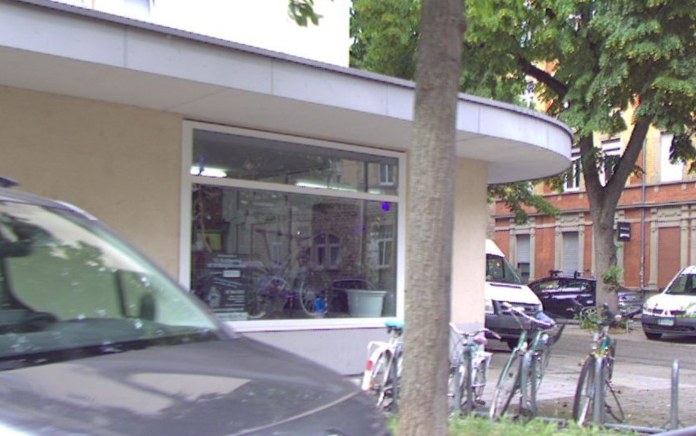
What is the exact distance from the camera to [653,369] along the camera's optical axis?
12710 millimetres

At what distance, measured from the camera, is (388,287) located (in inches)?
445

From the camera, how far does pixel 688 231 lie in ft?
106

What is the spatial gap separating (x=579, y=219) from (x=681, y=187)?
5284 mm

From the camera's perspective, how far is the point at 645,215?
111 feet

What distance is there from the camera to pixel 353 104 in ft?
28.5

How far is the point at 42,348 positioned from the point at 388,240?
9051 millimetres

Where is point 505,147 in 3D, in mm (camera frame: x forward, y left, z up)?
(11329, -2171, 922)

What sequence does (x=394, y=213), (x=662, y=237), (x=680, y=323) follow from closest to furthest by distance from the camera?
(x=394, y=213), (x=680, y=323), (x=662, y=237)

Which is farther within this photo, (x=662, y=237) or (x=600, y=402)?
(x=662, y=237)

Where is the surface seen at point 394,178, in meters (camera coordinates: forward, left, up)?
(11.34, -0.64, 0.51)

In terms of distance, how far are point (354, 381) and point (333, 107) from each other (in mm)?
3526

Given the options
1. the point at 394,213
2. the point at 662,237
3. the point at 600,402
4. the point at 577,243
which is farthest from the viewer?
the point at 577,243

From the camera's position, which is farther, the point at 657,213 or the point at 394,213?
the point at 657,213

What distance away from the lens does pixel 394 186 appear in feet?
37.1

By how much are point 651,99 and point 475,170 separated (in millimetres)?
6855

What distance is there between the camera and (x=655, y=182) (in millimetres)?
34294

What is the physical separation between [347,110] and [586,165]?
13.5 m

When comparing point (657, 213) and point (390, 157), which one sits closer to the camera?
point (390, 157)

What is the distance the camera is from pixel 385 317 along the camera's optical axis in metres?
10.7

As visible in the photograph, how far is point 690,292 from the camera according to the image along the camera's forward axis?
1870 cm

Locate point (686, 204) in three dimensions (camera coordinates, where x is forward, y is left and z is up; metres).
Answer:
(32.28, -13.31, 0.48)

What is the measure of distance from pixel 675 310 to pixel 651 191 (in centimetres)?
1690
